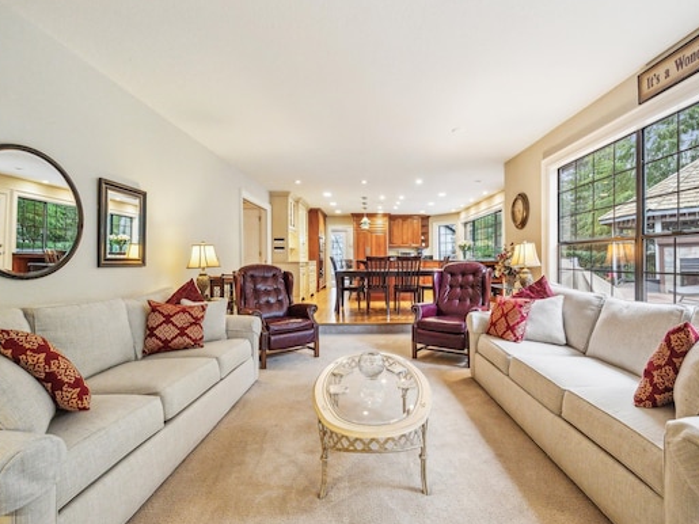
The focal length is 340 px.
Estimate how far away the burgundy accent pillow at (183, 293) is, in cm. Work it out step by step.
Opposite edges: (166, 300), (204, 300)
Real size ≈ 35.5 cm
Apparent size = 204 − 166 = 38 px
Distance = focal length × real size ÷ apparent size = 340 × 35.5 ÷ 38 = 317.6 cm
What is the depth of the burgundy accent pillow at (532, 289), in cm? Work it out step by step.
Opposite edges: (511, 296), (546, 276)
Real size ≈ 37.1 cm
Apparent size = √((546 − 511)² + (296 − 276)²) = 40 px
Distance = focal length × real size ÷ apparent size = 340 × 37.1 ÷ 40 = 315.4 cm
